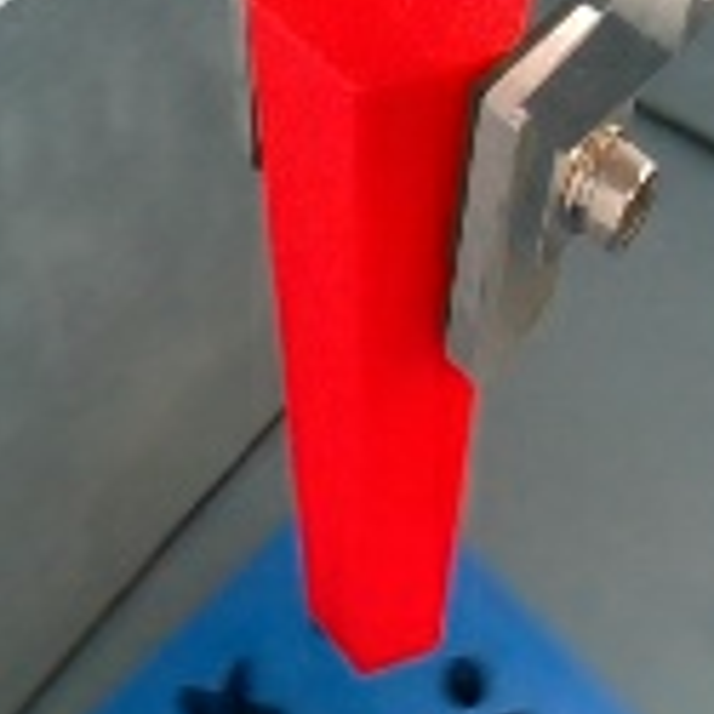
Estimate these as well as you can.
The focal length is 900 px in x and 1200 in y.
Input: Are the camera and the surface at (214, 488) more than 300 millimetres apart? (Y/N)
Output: Y.
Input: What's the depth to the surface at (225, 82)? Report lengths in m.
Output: 0.487 metres.
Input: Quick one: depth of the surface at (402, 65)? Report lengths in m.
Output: 0.121 metres.
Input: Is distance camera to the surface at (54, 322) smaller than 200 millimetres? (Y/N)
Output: N.
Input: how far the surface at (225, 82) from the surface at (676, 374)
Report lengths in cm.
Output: 27.9 centimetres.
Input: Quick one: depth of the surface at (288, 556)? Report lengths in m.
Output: 0.390 metres.
